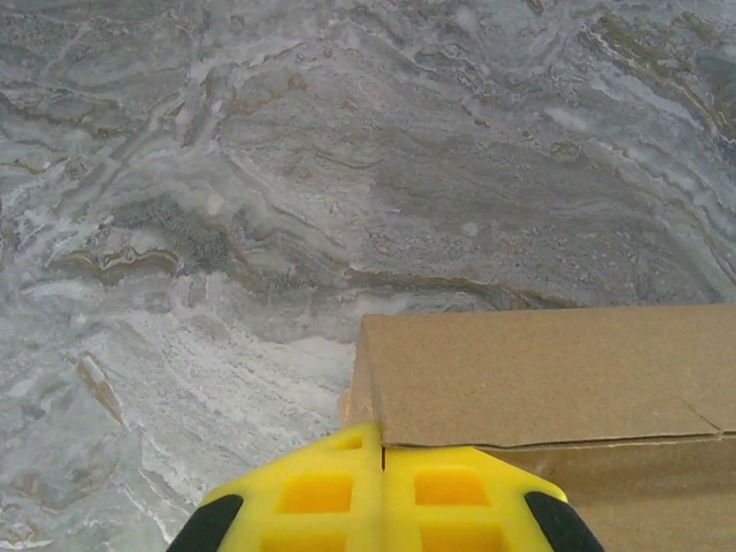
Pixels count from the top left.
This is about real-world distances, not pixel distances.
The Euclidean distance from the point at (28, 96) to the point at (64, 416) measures 9.2 inches.
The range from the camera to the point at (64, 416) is 11.0 inches.
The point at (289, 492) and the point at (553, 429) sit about 2.2 inches from each other.
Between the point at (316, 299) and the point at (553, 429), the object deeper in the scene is the point at (316, 299).
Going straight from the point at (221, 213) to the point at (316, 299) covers 3.6 inches.
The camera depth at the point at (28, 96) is 12.9 inches.
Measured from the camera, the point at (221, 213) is 12.2 inches away.
